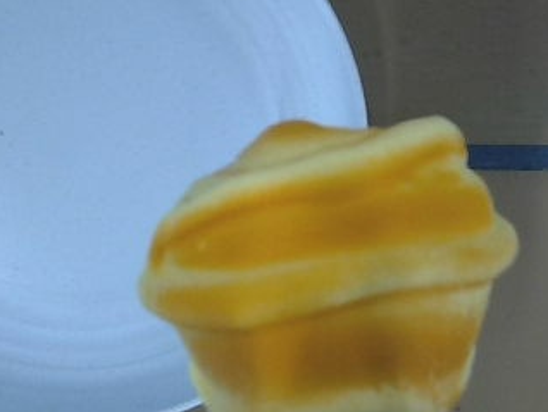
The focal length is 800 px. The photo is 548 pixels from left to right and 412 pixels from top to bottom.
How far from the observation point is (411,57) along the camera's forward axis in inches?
11.39

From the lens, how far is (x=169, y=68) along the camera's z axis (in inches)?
10.93

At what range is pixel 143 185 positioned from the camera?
11.44 inches

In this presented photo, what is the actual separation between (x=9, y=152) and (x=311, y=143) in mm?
176

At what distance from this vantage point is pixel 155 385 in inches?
11.86

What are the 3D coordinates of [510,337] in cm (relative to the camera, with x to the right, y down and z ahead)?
(9.7, 5.3, 33.2)

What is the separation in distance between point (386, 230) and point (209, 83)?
0.167 m

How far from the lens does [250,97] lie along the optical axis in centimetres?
28.4

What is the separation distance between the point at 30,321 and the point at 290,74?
13.3cm

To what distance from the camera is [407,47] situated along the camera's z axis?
28.8cm

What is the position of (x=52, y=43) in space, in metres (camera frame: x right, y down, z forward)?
(-0.075, -0.055, 0.270)

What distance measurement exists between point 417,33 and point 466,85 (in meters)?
0.027

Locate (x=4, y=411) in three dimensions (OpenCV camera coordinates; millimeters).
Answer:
(-97, 74, 293)

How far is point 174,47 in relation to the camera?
275 mm

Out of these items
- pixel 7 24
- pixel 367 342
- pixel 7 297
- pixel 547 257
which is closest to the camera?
pixel 367 342

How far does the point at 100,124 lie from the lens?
0.281 meters

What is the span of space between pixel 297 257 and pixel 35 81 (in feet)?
0.590

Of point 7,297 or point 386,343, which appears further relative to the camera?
point 7,297

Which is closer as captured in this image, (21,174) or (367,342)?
(367,342)

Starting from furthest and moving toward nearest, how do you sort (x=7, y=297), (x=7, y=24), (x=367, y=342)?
1. (x=7, y=297)
2. (x=7, y=24)
3. (x=367, y=342)

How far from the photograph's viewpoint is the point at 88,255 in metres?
0.296

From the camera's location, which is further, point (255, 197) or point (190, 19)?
point (190, 19)
